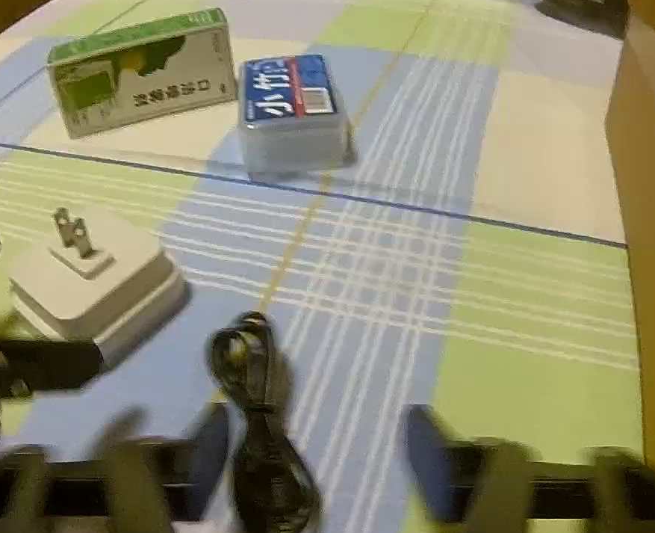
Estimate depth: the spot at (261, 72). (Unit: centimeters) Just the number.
31.0
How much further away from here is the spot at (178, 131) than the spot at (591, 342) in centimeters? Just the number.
11.8
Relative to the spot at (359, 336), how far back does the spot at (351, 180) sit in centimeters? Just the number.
7.1
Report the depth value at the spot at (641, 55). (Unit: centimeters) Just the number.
24.2
